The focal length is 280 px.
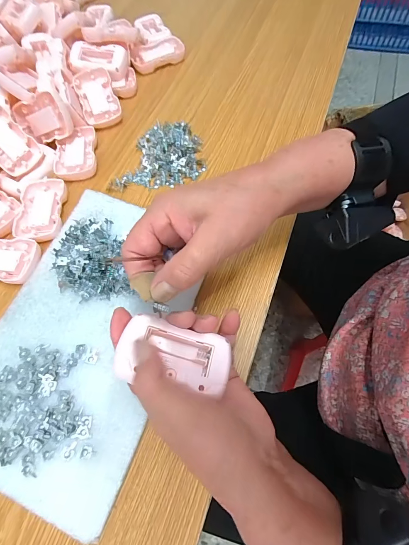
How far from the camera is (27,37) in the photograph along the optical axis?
1.543 ft

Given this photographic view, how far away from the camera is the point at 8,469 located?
0.761 feet

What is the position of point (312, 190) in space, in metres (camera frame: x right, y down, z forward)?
(0.082, -0.062, 0.219)

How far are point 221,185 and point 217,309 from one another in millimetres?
138

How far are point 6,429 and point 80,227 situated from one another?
214 mm

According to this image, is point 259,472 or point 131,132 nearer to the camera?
point 259,472

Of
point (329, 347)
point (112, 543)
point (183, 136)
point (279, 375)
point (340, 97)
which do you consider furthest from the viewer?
point (340, 97)

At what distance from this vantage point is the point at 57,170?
388mm

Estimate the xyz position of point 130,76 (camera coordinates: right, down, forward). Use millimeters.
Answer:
(-121, -319, 477)

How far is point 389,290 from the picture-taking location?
313mm

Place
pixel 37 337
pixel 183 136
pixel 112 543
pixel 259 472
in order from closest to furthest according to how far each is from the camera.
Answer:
pixel 259 472, pixel 112 543, pixel 37 337, pixel 183 136

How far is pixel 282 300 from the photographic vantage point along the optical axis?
3.511 ft

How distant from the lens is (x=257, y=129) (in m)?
0.419

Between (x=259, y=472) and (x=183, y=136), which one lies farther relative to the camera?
(x=183, y=136)

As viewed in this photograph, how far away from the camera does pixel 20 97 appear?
1.289ft

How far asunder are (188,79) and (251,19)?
0.215m

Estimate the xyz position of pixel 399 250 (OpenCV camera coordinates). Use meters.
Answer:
(0.339, -0.038, 0.500)

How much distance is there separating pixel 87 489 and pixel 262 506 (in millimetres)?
146

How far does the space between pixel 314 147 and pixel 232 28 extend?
521 millimetres

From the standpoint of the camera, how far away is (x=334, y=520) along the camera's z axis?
18.6cm

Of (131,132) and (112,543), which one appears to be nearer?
(112,543)

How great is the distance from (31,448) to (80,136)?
1.293 feet

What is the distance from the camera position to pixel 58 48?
1.500 feet
